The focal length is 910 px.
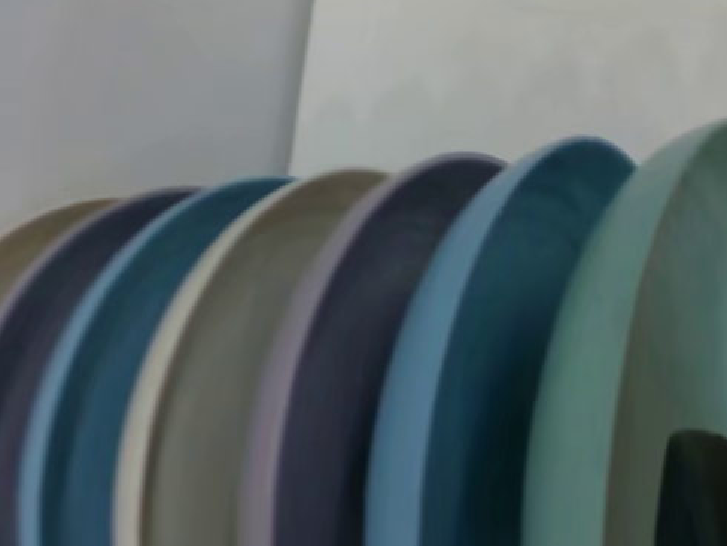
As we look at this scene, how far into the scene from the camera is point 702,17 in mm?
383

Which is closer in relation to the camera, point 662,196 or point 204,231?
point 662,196

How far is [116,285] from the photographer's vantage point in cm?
25.4

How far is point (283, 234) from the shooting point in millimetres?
261

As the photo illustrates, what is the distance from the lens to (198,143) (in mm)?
468

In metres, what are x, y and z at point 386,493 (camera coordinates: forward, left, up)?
(0.190, -0.005, -0.046)

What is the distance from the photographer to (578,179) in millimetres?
265

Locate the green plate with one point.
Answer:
(672, 343)

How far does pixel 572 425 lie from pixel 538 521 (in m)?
0.020

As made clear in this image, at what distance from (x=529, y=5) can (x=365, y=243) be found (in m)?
0.243

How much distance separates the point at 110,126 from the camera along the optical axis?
0.432m

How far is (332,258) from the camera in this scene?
221mm

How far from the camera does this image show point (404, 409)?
19.1 centimetres

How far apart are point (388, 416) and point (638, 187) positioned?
7.5 cm

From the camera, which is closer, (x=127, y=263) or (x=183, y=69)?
(x=127, y=263)

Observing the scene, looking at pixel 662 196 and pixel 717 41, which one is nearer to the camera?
pixel 662 196

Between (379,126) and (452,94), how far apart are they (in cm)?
4.2

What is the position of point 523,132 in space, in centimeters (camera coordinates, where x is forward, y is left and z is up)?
(41.8, -7.4, 6.5)
